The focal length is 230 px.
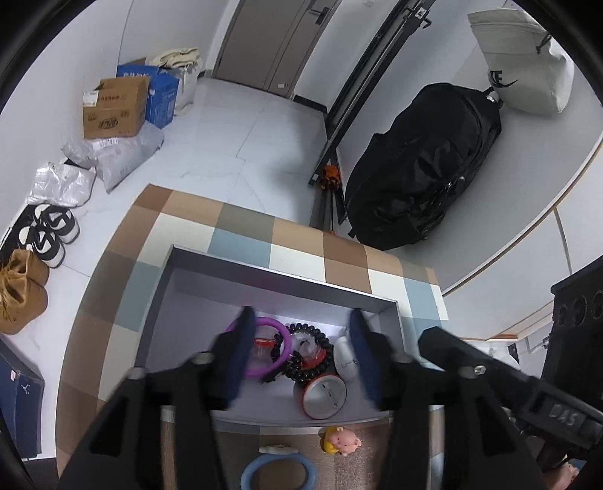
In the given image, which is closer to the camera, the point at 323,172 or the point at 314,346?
the point at 314,346

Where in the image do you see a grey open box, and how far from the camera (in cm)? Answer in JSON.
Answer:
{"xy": [264, 274], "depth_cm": 15.5}

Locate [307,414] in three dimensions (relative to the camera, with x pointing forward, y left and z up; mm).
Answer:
(152, -5, -123)

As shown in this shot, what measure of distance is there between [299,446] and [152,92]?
1209 millimetres

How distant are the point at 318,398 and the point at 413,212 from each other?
40.6cm

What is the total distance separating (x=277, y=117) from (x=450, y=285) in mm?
1624

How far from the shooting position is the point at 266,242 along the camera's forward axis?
0.25m

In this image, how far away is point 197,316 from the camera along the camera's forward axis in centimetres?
17.1

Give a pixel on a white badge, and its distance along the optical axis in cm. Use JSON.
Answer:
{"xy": [346, 361], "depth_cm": 18.0}

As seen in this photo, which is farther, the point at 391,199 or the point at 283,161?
the point at 283,161

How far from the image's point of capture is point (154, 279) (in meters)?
0.17

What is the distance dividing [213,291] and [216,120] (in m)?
1.38

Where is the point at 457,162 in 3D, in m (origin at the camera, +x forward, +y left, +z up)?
(0.321, -0.281, 0.169)

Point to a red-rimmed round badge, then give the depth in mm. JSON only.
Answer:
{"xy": [326, 395], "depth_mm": 162}

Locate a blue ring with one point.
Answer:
(279, 471)

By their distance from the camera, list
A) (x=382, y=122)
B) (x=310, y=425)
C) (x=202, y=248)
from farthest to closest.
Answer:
(x=382, y=122) → (x=202, y=248) → (x=310, y=425)

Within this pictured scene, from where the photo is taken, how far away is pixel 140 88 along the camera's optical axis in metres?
0.53

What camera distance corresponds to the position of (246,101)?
151.0cm

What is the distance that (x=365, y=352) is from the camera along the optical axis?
0.09 m

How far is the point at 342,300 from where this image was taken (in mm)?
181

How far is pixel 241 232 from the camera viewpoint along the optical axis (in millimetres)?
240

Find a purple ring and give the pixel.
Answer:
[288,341]

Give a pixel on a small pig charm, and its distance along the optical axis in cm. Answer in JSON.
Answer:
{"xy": [340, 441], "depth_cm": 13.5}
